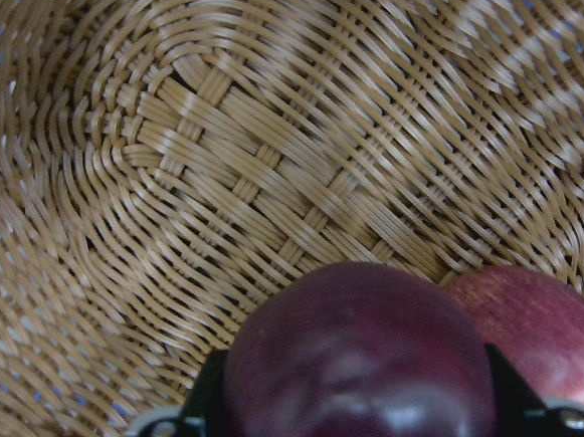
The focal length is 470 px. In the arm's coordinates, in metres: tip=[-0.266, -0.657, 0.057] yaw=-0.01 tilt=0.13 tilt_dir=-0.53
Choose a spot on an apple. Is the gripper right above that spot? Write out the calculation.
Apple: at (568, 349)
Spot straight below the gripper: (332, 312)
Error right in the image ≈ 0.069 m
Error up in the image ≈ 0.008 m (measured in the arm's xy plane; from this camera angle, the point appears below the landing spot)
Image right, in the arm's axes = (cos(yaw), sin(yaw)) = (cos(-0.01), sin(-0.01)) = (1.000, -0.010)
Image up, in the arm's axes = (-sin(yaw), cos(yaw)) = (0.010, 1.000)
Move = error right × image right + error up × image up = 0.069 × (1.000, -0.010) + 0.008 × (0.010, 1.000) = (0.069, 0.007) m
Target = tip + move = (-0.266, -0.657) + (0.069, 0.007) = (-0.197, -0.650) m
Length of the move = √(0.069² + 0.007²) = 0.069 m
Lined up (within 0.02 m)? 0.069 ≥ 0.02, so no
